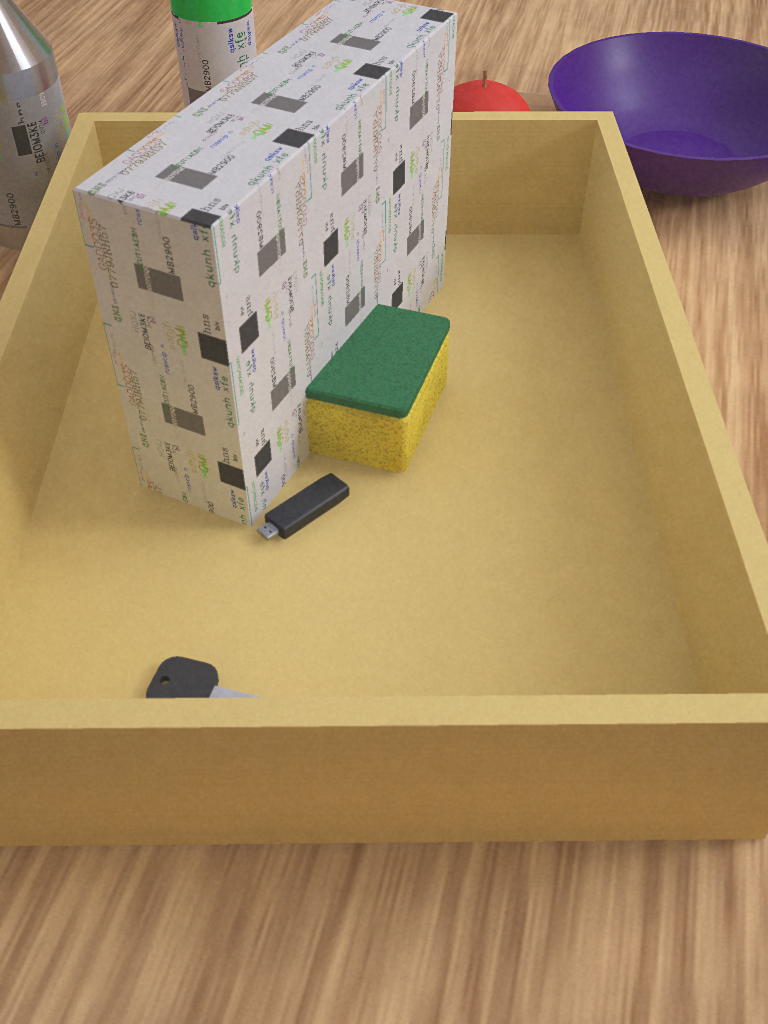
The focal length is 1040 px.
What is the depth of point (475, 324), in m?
0.570
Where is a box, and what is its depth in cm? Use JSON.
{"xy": [270, 242], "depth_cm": 39.6}
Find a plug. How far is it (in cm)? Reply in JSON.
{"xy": [304, 507], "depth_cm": 46.2}
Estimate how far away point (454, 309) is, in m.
0.579
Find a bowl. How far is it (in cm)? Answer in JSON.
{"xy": [676, 106], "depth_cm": 73.3}
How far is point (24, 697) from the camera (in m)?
0.402
